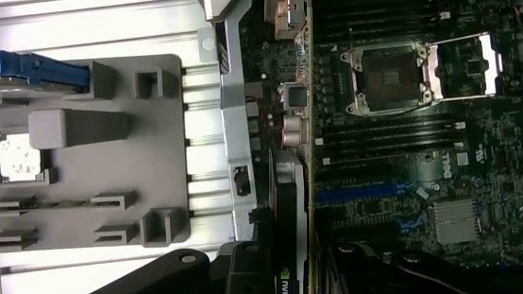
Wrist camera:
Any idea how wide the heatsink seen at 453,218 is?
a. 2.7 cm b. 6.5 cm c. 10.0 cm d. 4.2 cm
d
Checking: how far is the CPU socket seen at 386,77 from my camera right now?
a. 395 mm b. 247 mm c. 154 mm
a
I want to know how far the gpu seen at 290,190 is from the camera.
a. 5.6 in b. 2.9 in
a
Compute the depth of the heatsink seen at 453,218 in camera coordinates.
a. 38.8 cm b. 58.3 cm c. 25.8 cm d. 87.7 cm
a
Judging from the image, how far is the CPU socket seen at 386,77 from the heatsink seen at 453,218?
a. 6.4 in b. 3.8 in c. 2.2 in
a
